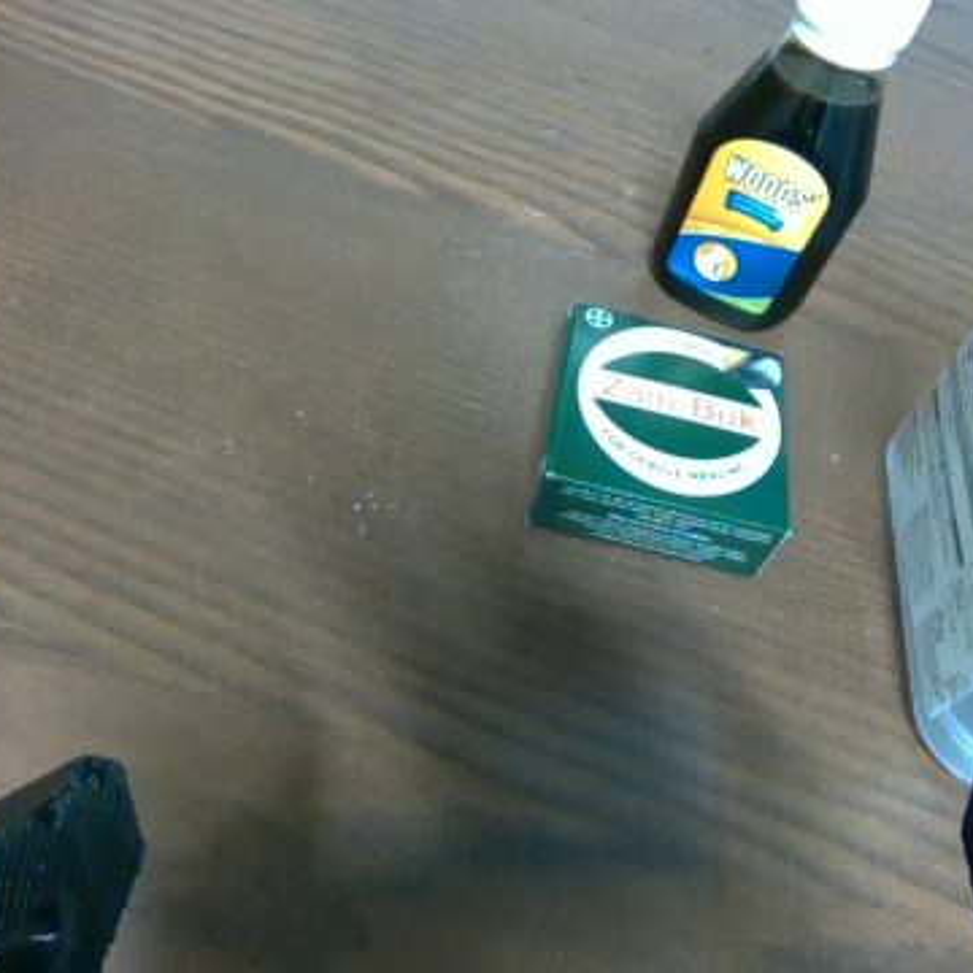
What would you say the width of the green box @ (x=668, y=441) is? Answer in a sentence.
The green box @ (x=668, y=441) measures 64 mm across.

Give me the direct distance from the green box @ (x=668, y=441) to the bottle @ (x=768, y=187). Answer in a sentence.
A string stretched from the green box @ (x=668, y=441) to the bottle @ (x=768, y=187) would measure 84 mm.

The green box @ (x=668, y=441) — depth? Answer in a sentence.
Relative to the camera, the green box @ (x=668, y=441) sits at a depth of 227 mm.

